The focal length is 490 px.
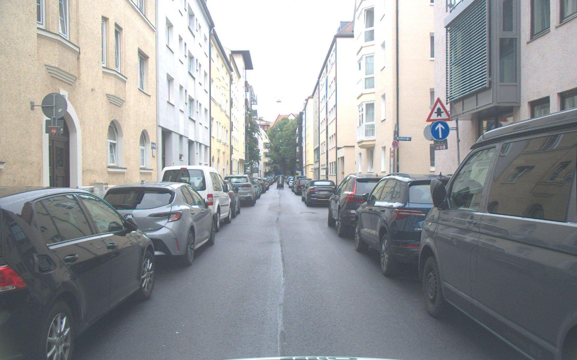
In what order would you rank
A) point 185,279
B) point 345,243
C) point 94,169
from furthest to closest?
point 94,169, point 345,243, point 185,279

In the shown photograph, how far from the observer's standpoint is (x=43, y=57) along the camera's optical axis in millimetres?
11934

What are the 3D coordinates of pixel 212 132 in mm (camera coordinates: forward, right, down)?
(43984, -7278, -3831)

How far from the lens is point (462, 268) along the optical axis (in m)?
4.68

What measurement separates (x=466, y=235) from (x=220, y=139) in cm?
4309

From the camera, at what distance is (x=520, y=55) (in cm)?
1160

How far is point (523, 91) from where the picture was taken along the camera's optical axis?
1157 centimetres

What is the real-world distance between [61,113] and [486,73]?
33.6ft

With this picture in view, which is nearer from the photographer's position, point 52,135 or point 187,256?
point 187,256

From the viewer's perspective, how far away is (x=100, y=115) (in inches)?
622

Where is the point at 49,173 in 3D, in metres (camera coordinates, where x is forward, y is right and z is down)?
(12.65, -6.35, -0.09)

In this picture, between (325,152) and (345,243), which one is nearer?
(345,243)

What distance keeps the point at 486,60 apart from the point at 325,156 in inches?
1925

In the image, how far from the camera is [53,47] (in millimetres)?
12099

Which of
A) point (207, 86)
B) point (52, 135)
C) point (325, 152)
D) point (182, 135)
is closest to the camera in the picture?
point (52, 135)

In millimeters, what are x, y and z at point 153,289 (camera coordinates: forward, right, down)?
(6231, -1797, 1374)

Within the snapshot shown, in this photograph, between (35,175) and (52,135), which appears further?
(52,135)

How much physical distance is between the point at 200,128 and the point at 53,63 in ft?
76.2

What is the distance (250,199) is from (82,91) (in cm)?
1366

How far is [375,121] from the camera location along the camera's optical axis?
29526 mm

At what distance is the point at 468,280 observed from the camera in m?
4.63

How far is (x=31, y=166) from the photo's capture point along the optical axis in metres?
11.2

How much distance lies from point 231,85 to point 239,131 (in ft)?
39.5
